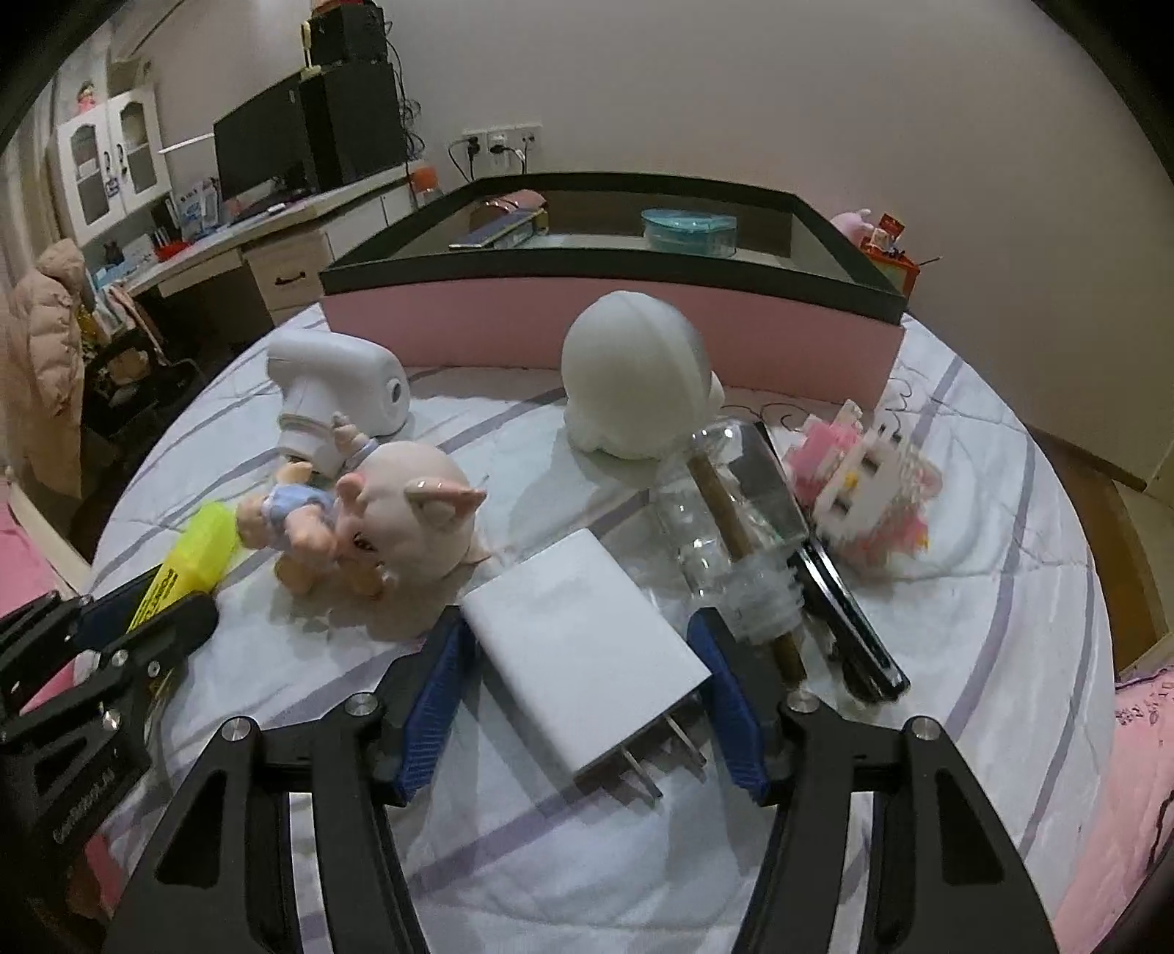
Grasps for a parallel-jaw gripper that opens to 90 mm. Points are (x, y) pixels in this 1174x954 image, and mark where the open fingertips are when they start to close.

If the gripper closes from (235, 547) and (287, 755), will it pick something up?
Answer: No

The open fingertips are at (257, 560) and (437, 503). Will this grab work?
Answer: No

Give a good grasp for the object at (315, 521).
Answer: [[339, 658], [393, 439]]

